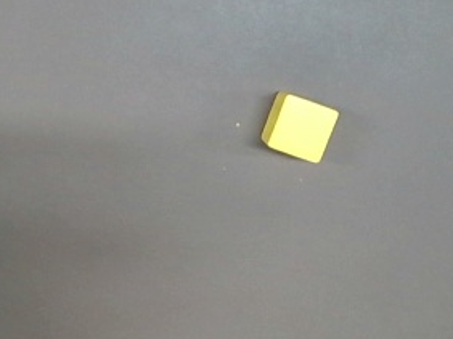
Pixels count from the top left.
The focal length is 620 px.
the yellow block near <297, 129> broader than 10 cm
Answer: no
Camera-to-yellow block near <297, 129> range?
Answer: 55.1 cm
